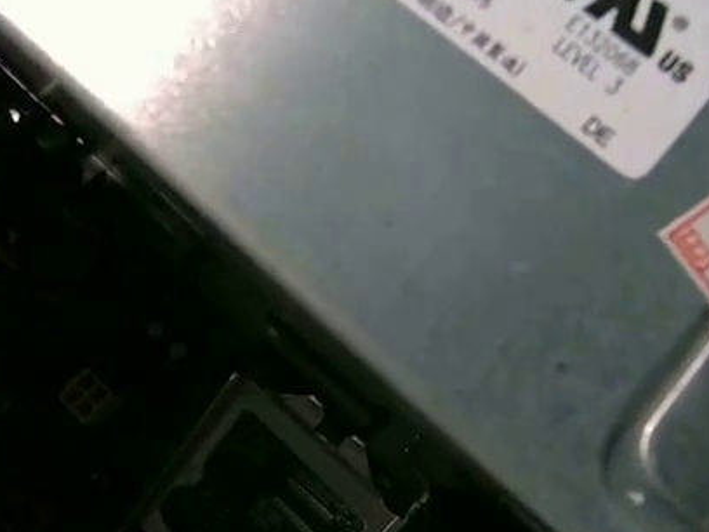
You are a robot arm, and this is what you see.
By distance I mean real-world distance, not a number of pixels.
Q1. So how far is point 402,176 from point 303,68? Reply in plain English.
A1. The actual distance between point 402,176 and point 303,68 is close to 9 millimeters.

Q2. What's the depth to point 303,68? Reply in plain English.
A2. Looking through the camera, point 303,68 is about 42 millimeters away.

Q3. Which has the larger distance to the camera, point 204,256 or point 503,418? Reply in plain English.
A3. Of point 204,256 and point 503,418, the more remote from the camera is point 204,256.

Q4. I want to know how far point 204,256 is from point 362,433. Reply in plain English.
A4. The segment joining point 204,256 and point 362,433 has a length of 62 millimeters.

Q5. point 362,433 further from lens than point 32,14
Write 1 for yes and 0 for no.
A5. 1

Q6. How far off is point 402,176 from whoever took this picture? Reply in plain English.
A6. The camera is separated from point 402,176 by 40 millimeters.

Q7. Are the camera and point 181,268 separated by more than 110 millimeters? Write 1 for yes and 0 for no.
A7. 1

